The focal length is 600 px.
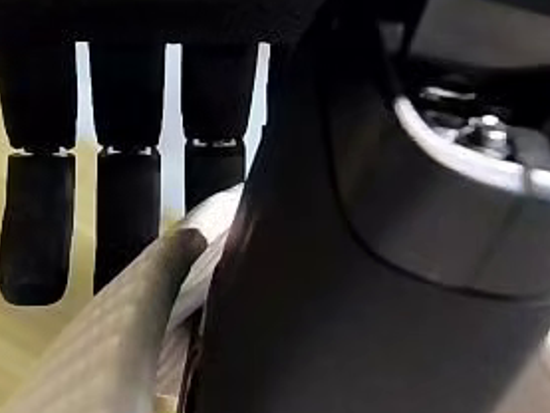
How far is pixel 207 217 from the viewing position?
9.9 centimetres

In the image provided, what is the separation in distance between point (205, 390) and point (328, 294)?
27 millimetres

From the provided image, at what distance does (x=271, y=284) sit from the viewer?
0.07 metres

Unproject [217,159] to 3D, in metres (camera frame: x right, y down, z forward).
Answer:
(-0.015, -0.012, 0.151)

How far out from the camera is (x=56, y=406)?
0.233ft

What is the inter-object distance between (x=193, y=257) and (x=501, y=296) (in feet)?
0.14

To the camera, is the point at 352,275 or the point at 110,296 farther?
the point at 110,296

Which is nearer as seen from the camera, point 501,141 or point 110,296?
point 501,141

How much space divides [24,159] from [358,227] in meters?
0.11

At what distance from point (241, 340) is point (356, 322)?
0.049ft

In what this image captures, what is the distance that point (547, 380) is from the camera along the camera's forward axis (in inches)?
3.61

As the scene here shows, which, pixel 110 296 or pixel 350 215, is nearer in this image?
pixel 350 215

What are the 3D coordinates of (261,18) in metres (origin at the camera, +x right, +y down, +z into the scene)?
(-0.002, -0.026, 0.083)

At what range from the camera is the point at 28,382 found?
0.08m

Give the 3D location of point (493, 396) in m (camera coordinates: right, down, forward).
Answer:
(0.023, 0.020, 0.072)

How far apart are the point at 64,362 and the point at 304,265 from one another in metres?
0.04

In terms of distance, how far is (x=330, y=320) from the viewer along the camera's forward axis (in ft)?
0.21

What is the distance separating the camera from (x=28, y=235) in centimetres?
14.0

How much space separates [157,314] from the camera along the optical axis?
78 millimetres

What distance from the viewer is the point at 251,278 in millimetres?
68
